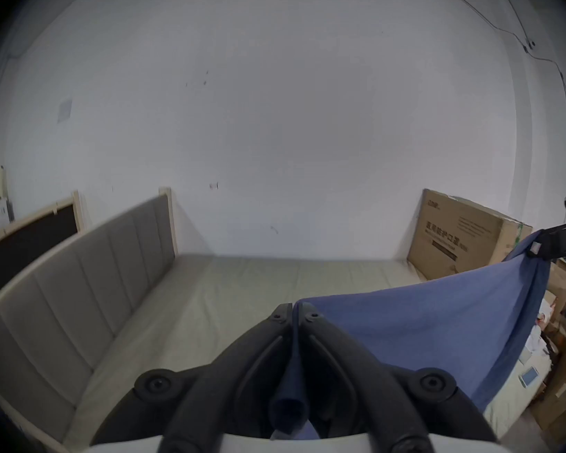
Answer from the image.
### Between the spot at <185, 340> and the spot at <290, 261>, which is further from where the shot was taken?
the spot at <290, 261>

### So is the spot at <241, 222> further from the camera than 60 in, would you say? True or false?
false

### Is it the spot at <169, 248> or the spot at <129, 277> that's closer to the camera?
the spot at <129, 277>

